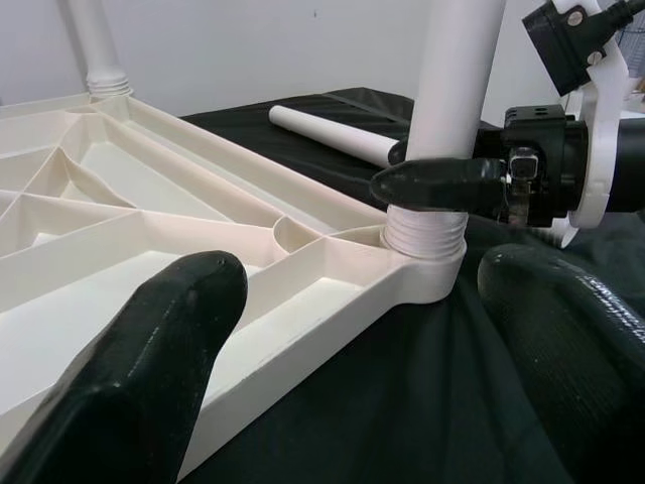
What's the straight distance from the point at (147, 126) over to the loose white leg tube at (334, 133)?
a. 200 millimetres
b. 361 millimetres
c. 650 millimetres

a. 200 millimetres

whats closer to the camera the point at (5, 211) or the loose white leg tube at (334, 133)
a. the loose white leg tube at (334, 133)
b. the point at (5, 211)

b. the point at (5, 211)

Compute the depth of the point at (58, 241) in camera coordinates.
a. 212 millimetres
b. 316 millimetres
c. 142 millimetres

a. 212 millimetres

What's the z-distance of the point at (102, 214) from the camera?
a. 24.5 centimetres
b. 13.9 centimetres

a. 24.5 centimetres

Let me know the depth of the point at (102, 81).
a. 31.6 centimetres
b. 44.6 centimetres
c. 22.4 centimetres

b. 44.6 centimetres

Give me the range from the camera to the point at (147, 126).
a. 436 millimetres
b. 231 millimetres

a. 436 millimetres

